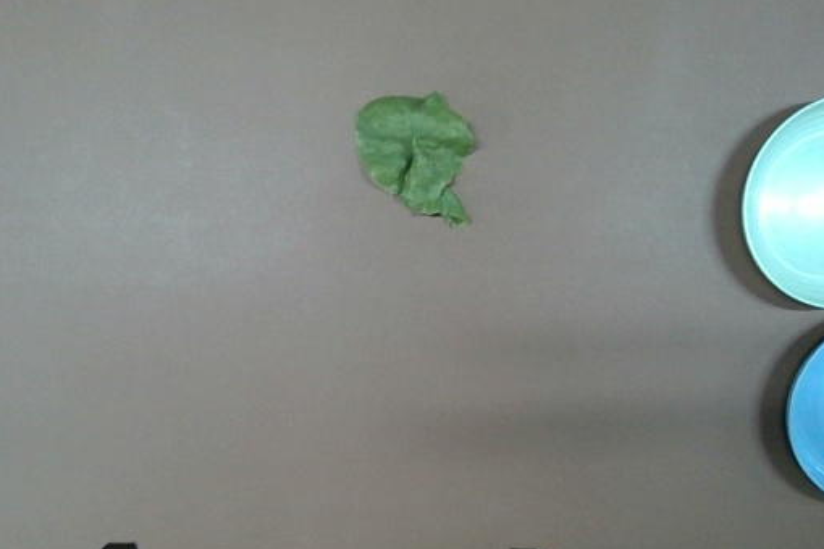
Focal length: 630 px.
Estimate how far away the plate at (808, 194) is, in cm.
57.9
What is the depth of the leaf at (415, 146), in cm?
58.5
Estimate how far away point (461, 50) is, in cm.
58.9
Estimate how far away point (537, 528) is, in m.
0.646
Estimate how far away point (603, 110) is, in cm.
59.4
